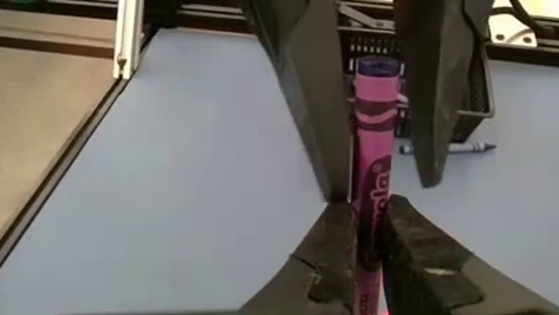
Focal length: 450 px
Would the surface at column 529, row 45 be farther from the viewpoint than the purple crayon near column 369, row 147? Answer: Yes
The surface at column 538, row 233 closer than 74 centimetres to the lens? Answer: Yes
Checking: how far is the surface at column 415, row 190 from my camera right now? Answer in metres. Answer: It's roughly 0.389 metres from the lens.
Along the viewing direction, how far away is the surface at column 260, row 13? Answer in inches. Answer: Its depth is about 4.6 inches.
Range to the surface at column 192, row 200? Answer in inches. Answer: 15.8 inches, roughly.
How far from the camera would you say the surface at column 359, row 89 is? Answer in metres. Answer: Its depth is about 0.093 metres.
